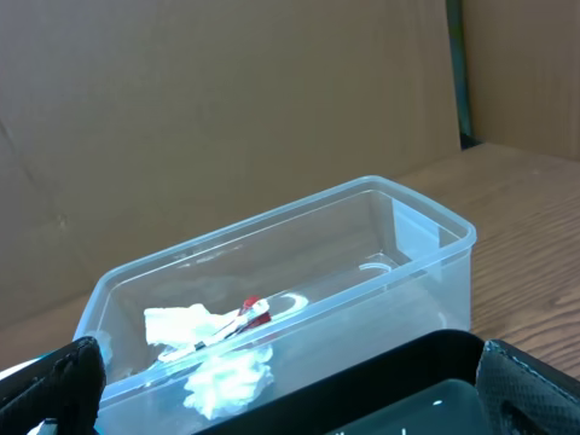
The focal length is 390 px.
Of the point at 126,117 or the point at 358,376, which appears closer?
the point at 358,376

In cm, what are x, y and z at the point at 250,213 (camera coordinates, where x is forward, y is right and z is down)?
(63.7, -6.4, -0.7)

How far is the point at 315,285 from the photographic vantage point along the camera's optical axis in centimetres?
45.7

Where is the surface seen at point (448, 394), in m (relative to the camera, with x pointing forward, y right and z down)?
(0.280, 0.114, 0.127)

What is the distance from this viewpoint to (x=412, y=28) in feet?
2.00

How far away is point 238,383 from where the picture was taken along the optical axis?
0.938 ft

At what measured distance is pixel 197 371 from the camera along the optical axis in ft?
0.86

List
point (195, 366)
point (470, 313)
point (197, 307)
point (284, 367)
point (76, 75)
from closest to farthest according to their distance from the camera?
point (195, 366) → point (284, 367) → point (470, 313) → point (197, 307) → point (76, 75)

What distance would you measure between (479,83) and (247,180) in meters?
0.42

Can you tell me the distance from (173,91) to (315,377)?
0.43 metres

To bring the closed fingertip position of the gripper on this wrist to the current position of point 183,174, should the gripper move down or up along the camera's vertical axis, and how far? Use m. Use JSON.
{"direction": "up", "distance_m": 0.099}

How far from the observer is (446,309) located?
31.2cm

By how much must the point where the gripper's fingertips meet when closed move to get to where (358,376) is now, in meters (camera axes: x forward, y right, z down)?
(0.179, 0.048, 0.077)

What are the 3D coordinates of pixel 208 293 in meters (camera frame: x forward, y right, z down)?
(0.436, -0.091, 0.084)

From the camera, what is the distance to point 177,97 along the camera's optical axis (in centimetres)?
54.8

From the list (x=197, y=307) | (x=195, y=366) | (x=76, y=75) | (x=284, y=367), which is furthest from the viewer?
(x=76, y=75)

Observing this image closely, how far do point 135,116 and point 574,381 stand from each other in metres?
0.57

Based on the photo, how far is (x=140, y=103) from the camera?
0.54 m

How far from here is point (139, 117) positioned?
1.781ft

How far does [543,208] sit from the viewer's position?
0.47 metres

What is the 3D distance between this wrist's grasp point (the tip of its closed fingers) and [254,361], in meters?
0.20

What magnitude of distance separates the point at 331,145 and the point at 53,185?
0.41 meters

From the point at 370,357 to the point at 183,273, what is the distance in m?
0.22

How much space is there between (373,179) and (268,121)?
0.23 m

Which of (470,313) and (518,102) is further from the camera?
(518,102)

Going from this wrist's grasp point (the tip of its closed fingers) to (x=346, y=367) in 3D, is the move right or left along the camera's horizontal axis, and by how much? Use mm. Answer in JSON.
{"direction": "right", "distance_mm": 44}

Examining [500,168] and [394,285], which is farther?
[500,168]
